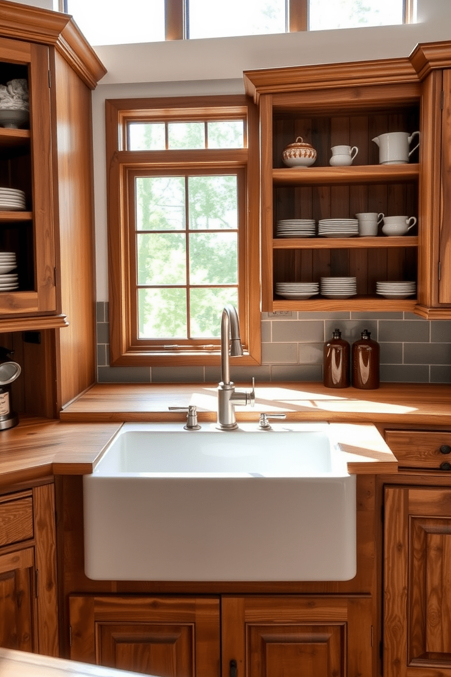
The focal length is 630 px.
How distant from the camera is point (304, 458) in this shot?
2.22 meters

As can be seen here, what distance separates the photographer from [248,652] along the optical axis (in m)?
1.85

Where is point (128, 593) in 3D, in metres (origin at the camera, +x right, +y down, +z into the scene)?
(-0.29, 0.76, 1.87)

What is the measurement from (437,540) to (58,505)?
127 centimetres

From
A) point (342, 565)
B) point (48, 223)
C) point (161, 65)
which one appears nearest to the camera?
point (342, 565)

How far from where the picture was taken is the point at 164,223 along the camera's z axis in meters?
2.92

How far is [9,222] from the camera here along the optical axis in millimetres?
2284

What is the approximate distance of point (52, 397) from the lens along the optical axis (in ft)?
7.84

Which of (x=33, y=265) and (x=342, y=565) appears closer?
(x=342, y=565)

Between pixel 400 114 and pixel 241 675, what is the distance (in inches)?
88.2

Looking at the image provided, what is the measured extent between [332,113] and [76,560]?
2031mm

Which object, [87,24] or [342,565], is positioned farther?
[87,24]

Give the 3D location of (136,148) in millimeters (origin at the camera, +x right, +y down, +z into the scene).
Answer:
(-409, -870, 2891)

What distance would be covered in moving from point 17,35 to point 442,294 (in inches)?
69.0

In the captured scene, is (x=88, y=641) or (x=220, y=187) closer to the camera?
(x=88, y=641)

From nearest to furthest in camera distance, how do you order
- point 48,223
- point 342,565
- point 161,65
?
1. point 342,565
2. point 48,223
3. point 161,65

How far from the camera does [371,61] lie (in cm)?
239

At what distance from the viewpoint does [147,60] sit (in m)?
2.74

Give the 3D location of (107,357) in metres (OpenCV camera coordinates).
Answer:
(-0.55, 0.09, 2.91)

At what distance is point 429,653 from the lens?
7.21 ft

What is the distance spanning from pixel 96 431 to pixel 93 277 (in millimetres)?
921

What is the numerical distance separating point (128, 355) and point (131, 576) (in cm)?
125

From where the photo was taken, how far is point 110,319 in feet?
9.47
